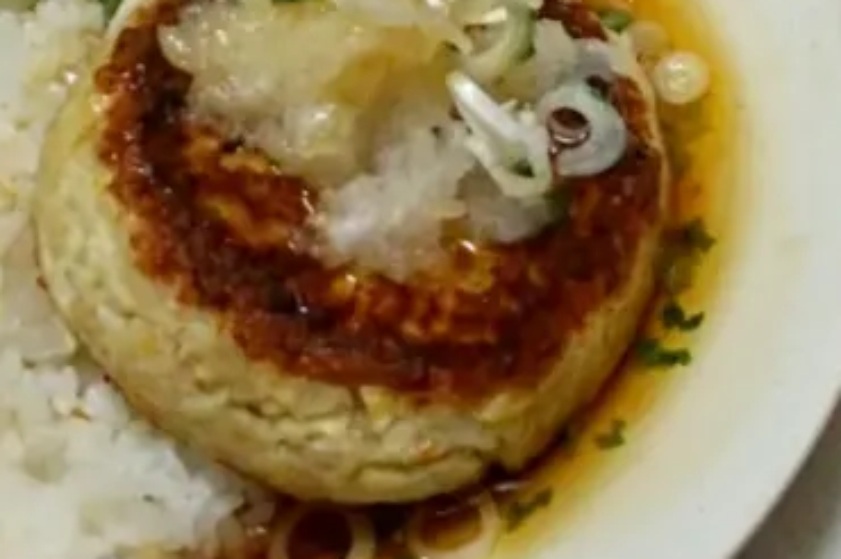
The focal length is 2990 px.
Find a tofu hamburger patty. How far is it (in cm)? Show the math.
Pixel: (307, 319)
Endpoints: (35, 210), (621, 355)
Apparent size = √((621 − 35)² + (355 − 210)²) = 604 px
Physical size ≈ 9.2 cm
Depth = focal length × physical size ÷ apparent size = 2990 × 9.2 ÷ 604 = 45.5 cm
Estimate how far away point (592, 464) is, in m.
0.461
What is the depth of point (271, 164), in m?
0.467
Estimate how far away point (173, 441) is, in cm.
46.6
